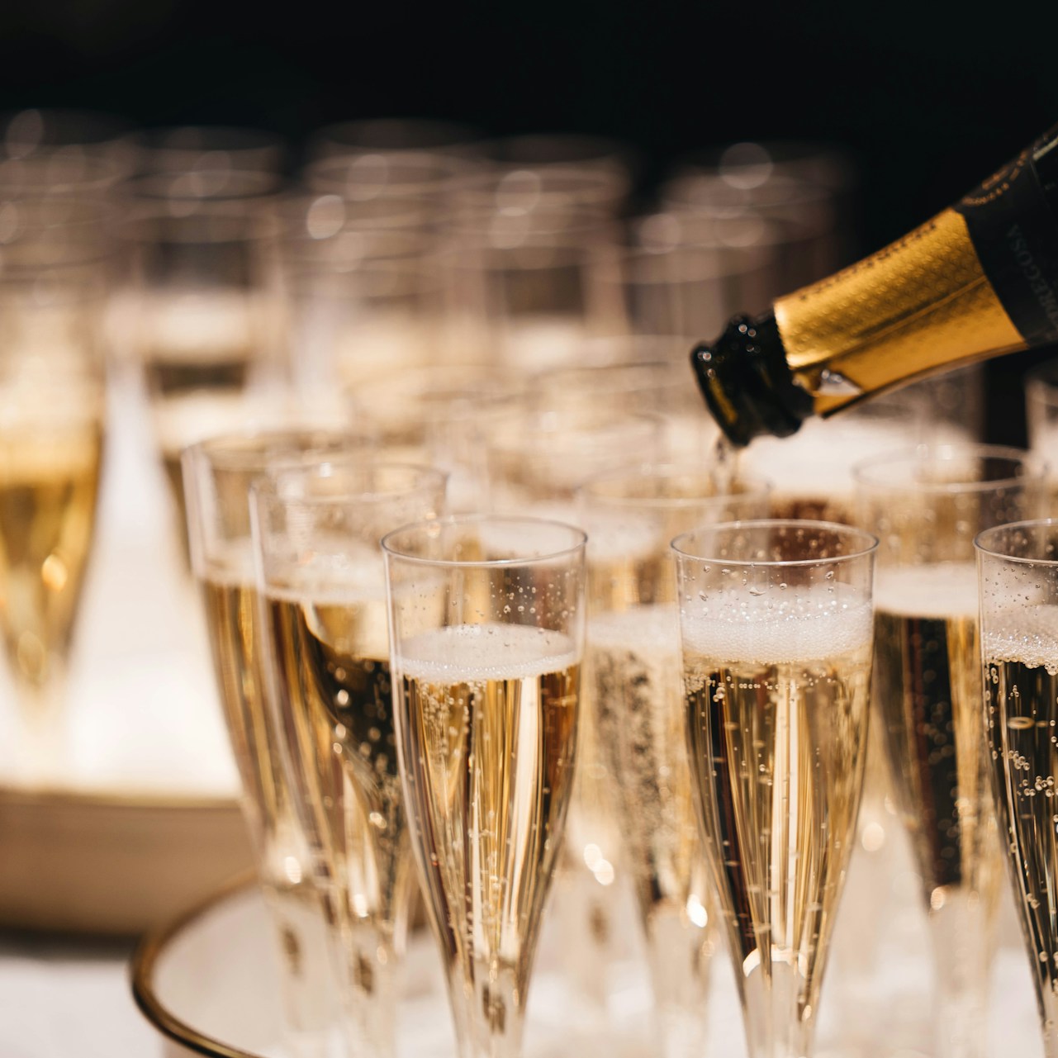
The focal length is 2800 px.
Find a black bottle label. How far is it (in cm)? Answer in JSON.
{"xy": [1027, 254], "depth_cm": 71.3}
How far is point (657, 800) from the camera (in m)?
0.740
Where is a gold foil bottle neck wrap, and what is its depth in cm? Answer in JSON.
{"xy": [894, 318], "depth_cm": 72.0}
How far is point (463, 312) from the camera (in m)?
1.079
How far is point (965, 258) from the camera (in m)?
0.713
